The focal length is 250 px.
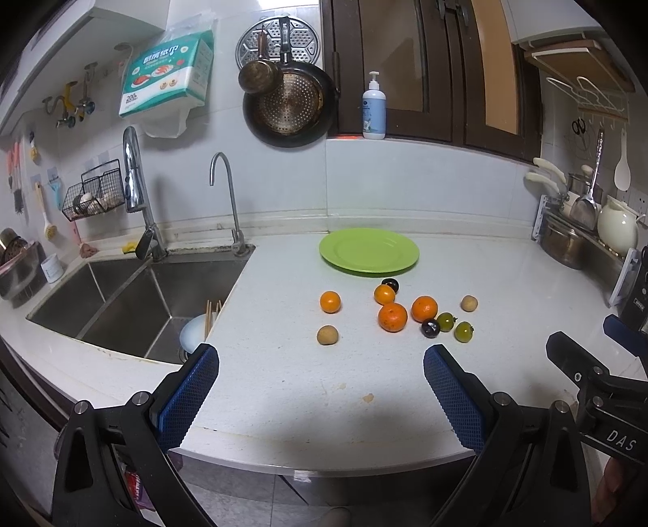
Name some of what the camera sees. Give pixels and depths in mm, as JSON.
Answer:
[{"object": "green plate", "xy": [369, 251], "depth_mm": 547}, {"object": "steel sink", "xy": [134, 300], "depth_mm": 532}]

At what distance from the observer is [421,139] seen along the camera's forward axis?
58.8 cm

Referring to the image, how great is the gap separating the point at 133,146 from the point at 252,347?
0.481 meters

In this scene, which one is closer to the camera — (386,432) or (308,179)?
(386,432)

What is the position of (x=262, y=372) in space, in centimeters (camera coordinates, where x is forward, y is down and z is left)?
(28.7, 12.1, 7.3)

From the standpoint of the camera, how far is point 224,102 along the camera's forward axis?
0.489 metres

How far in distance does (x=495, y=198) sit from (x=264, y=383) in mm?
768

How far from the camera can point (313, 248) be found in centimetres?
58.2

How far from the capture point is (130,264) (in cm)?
59.7

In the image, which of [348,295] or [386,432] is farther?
[348,295]

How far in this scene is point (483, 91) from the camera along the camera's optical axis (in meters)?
0.475

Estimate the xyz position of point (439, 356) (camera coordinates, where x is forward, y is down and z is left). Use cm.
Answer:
(9.3, 3.5, -5.0)

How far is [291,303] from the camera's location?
1.336 ft

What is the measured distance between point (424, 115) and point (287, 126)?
385 mm

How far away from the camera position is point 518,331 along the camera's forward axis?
0.308m

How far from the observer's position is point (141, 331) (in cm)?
55.0

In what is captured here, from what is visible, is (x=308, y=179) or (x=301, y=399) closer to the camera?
(x=301, y=399)

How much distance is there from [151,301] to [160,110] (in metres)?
0.521
